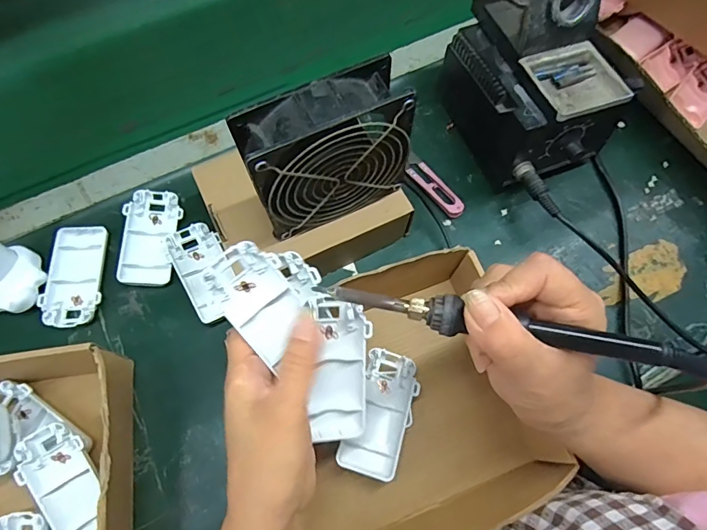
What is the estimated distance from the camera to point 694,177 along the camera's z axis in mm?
473

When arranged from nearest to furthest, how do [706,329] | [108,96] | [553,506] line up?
[553,506], [706,329], [108,96]

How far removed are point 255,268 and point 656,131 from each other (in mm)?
473

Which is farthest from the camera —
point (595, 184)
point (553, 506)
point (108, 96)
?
point (108, 96)

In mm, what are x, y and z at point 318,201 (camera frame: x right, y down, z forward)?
(-28, -50, 349)

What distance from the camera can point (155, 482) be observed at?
353 millimetres

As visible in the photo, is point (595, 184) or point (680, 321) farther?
point (595, 184)

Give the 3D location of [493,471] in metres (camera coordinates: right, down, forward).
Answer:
(0.112, 0.166, 0.360)

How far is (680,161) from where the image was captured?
0.478m

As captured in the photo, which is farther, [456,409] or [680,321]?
[680,321]

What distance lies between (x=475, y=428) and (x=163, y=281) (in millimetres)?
301

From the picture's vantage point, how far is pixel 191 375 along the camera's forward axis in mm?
390

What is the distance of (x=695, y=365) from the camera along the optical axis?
22.9 centimetres

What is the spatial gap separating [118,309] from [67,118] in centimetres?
28.2

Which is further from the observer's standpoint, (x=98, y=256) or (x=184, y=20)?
(x=184, y=20)

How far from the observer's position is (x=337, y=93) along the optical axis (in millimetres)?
290

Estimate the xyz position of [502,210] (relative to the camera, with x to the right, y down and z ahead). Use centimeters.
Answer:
(15.1, -5.6, 45.7)

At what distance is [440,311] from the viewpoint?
9.53 inches

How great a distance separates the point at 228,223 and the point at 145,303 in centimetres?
11.0

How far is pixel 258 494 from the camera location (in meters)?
0.239

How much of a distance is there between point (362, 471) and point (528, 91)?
1.120 ft

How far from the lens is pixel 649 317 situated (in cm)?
41.1

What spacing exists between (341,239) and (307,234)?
0.099ft
